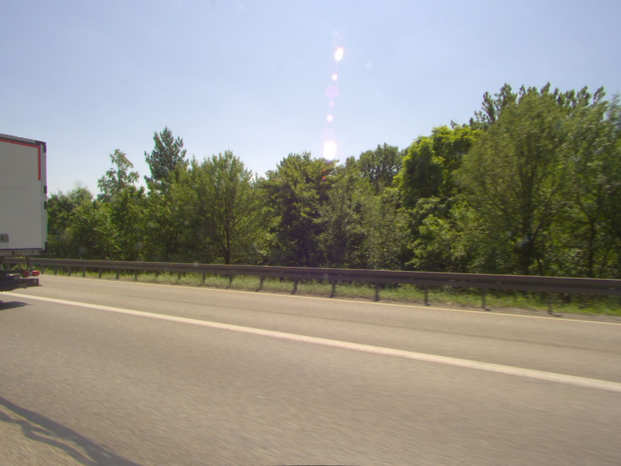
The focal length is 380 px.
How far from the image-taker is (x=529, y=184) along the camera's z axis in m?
12.1

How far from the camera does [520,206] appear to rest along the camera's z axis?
11.9 metres

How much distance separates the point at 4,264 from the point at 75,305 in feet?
6.04

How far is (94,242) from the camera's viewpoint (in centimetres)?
3123

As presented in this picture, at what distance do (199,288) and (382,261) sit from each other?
33.7ft

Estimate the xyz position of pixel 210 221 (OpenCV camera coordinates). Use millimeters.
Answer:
(-6299, -717, 24150)

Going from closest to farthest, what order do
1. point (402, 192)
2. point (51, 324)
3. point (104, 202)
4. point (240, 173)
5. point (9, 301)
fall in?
point (51, 324) → point (9, 301) → point (240, 173) → point (402, 192) → point (104, 202)

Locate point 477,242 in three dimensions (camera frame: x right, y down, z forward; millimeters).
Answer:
(7054, 376, 16064)

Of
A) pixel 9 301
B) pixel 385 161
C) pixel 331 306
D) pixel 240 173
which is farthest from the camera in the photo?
pixel 385 161

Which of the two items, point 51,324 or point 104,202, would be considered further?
point 104,202

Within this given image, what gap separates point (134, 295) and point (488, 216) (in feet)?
38.0

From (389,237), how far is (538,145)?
29.1ft

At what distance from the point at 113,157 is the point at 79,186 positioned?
5633mm

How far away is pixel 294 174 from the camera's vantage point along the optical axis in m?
22.2

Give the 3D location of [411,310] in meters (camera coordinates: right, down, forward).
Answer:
(2.20, 1.62, 8.30)

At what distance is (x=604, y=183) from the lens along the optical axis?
1127 centimetres

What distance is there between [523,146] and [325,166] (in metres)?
12.3

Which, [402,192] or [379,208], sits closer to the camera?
[379,208]

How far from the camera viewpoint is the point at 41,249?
919 cm

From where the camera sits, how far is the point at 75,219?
2959 cm

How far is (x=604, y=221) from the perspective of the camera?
13.0 metres

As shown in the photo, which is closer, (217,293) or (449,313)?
(449,313)

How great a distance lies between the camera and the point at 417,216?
64.7ft
